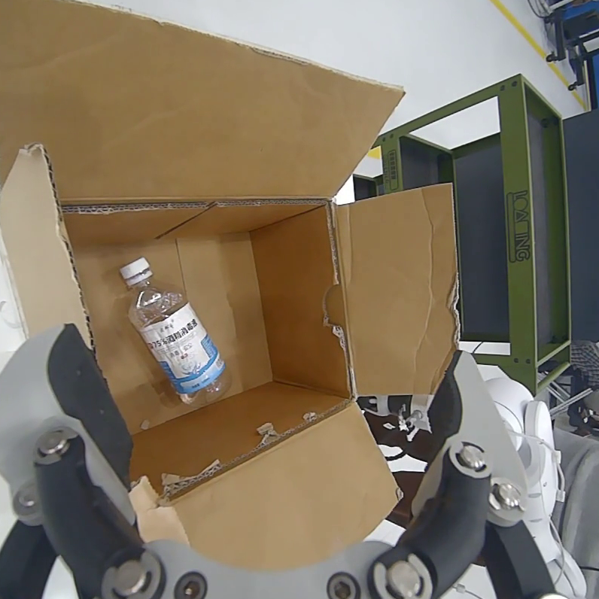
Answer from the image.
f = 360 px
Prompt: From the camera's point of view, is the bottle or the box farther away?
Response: bottle

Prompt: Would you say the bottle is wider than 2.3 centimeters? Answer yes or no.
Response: Yes

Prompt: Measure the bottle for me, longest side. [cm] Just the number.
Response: 14

